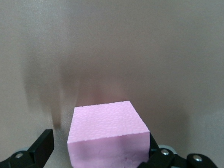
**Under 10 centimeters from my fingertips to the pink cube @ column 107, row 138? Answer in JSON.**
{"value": true}

